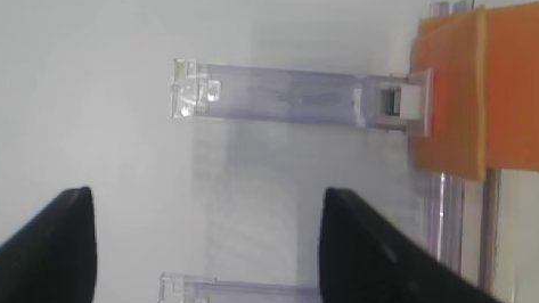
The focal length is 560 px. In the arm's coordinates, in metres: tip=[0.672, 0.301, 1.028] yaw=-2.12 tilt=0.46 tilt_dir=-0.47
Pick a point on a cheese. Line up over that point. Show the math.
Cheese: at (512, 90)
Spot straight below the gripper: (215, 153)
Error right in the image: about 0.159 m
Error up in the image: about 0.037 m
Image right, in the arm's axes = (cos(yaw), sin(yaw)) = (cos(-2.12), sin(-2.12)) = (-0.522, -0.853)
Image up, in the arm's axes = (-sin(yaw), cos(yaw)) = (0.853, -0.522)
Move = error right * image right + error up * image up = 0.159 * (-0.522, -0.853) + 0.037 * (0.853, -0.522) = (-0.051, -0.155) m
New position = tip + move = (0.672, 0.301) + (-0.051, -0.155) = (0.621, 0.146) m
Distance to move = sqrt((-0.051)^2 + (-0.155)^2) = 0.163 m
Lined up before the move (within 0.02 m)? 0.163 >= 0.02, so no
